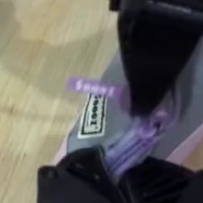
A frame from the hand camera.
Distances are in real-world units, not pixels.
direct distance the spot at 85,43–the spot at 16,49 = 71 mm
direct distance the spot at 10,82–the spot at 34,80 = 23 mm
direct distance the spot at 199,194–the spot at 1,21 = 293 mm
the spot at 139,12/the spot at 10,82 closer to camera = The spot at 139,12
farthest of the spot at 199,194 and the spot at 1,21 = The spot at 1,21
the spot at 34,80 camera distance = 319 mm
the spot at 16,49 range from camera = 342 mm
